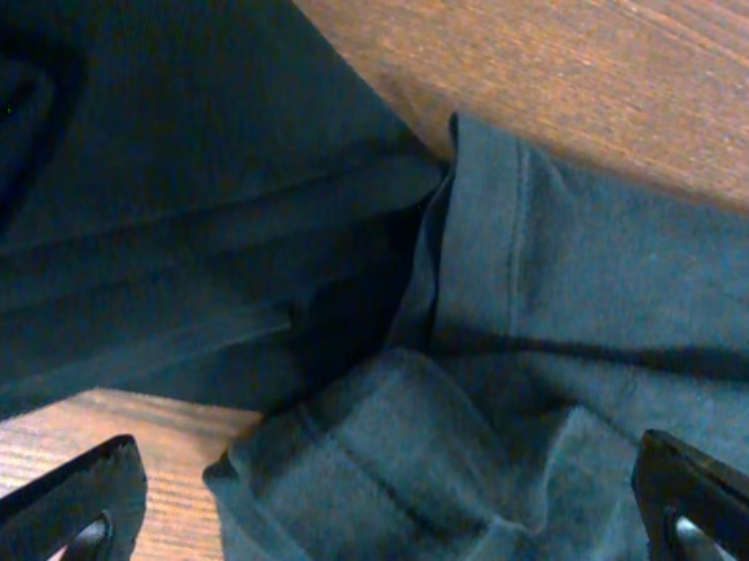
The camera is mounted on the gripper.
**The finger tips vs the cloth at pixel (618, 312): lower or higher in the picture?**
Lower

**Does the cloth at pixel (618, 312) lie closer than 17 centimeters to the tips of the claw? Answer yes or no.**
Yes

